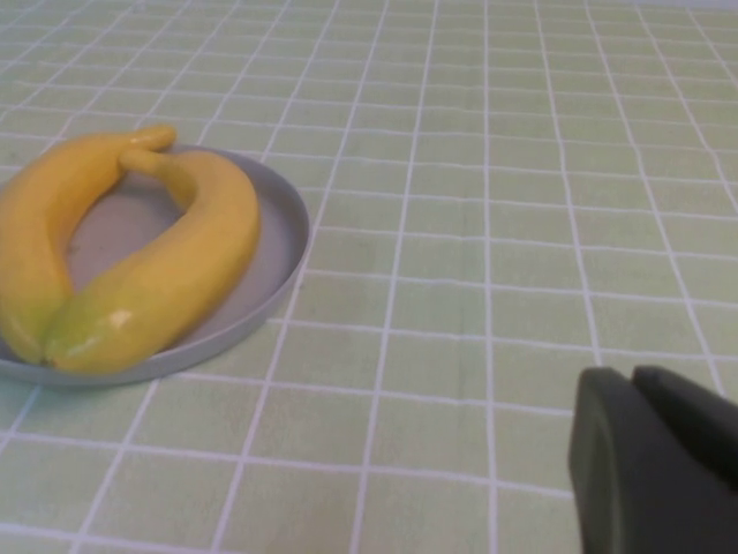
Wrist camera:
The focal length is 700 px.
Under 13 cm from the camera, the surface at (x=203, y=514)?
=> No
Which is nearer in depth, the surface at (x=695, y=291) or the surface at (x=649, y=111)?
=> The surface at (x=695, y=291)
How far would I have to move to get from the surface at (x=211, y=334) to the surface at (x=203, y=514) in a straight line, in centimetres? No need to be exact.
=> 11 cm
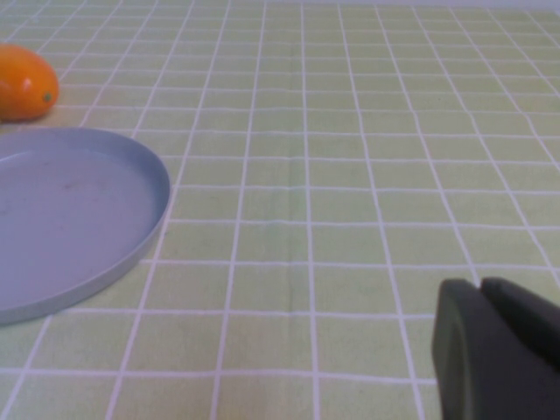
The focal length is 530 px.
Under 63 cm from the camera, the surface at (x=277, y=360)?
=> Yes
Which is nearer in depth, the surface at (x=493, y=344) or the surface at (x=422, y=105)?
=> The surface at (x=493, y=344)
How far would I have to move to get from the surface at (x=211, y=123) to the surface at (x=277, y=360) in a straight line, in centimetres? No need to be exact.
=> 29 cm
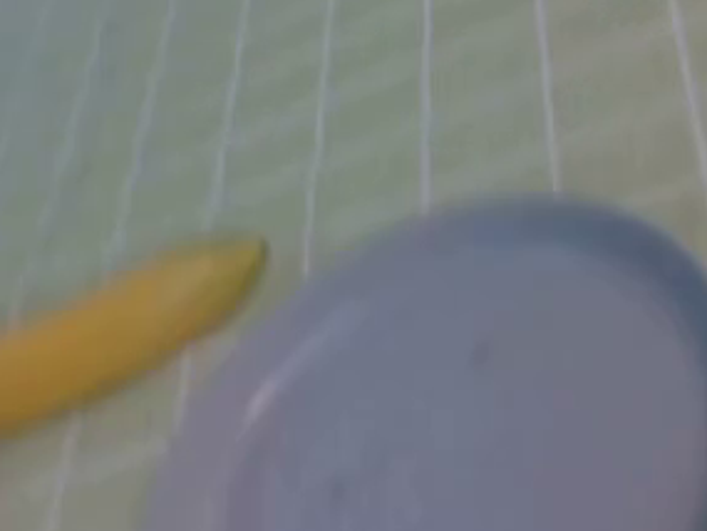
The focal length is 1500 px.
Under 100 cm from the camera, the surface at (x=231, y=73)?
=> Yes
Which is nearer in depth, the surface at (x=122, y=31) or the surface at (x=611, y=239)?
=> The surface at (x=611, y=239)
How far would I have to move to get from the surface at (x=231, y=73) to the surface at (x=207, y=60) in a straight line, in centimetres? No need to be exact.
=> 3 cm
